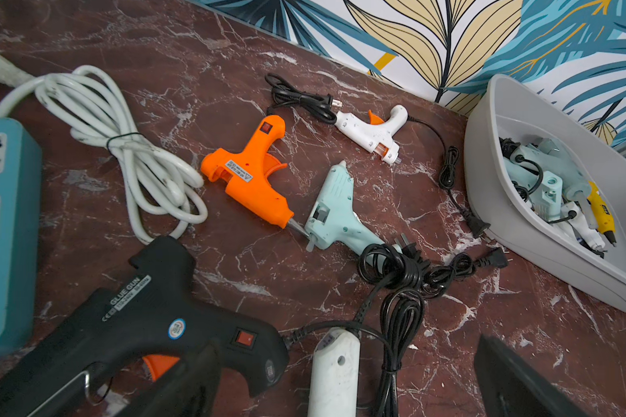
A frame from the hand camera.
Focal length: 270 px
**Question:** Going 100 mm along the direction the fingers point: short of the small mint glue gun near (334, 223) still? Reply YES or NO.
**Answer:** YES.

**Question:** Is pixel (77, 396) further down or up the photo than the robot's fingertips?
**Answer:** Down.

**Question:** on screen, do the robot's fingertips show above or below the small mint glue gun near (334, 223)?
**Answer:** Below.

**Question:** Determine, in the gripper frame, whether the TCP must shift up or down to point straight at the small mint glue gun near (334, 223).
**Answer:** Down.

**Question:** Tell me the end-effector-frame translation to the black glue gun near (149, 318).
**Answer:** 136 mm to the left, 65 mm down, 66 mm forward.

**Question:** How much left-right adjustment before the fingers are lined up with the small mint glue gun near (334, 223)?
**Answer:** 15 mm to the left.

